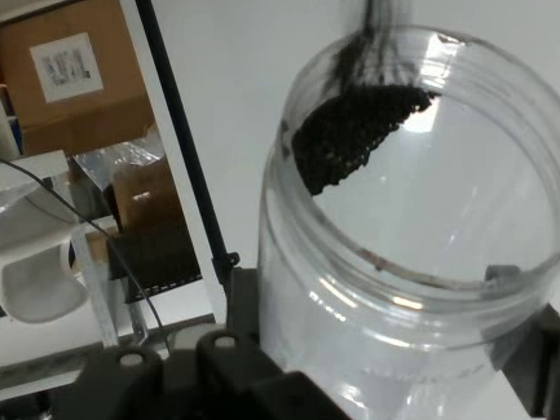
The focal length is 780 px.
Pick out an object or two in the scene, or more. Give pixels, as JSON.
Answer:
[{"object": "jar", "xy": [423, 235]}]

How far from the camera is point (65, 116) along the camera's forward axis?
1.331m

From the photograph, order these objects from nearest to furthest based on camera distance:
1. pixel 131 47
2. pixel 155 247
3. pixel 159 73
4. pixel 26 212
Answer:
pixel 159 73
pixel 131 47
pixel 155 247
pixel 26 212

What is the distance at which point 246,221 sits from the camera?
117.5 centimetres

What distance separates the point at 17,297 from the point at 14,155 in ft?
4.968

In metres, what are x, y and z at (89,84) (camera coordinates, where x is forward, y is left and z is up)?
(1.314, 0.321, 0.212)

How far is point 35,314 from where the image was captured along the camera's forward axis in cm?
255.3

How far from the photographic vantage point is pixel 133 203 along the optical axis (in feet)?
6.074

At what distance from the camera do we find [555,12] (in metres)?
1.022

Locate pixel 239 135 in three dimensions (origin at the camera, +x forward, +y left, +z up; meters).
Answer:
(1.158, 0.060, 0.112)

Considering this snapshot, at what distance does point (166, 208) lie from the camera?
1866 mm

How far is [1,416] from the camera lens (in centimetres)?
359.0

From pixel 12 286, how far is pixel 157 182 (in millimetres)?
917

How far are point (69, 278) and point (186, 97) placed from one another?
64.44 inches

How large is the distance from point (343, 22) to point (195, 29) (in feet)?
0.716

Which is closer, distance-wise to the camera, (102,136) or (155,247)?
(102,136)

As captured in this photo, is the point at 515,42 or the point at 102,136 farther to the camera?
the point at 102,136

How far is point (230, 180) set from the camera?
1.171 metres
